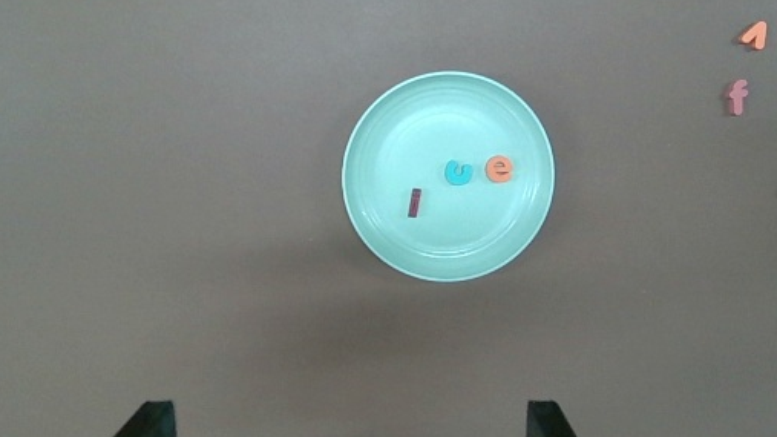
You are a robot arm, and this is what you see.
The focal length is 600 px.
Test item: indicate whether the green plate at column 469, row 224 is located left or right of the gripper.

right

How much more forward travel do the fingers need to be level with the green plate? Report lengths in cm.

approximately 41.5 cm

